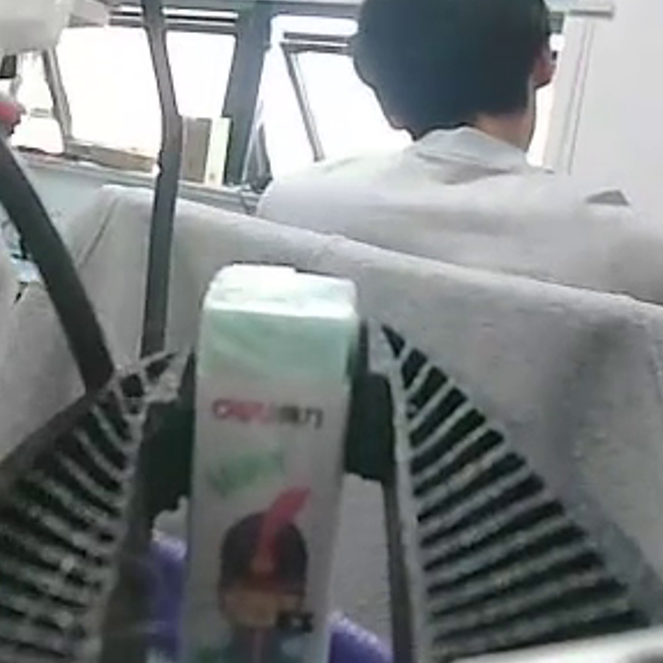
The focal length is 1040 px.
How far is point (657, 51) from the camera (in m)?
1.869
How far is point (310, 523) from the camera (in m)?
0.125
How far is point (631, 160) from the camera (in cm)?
186.3
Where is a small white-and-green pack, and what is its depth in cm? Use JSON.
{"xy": [271, 493], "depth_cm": 12.4}
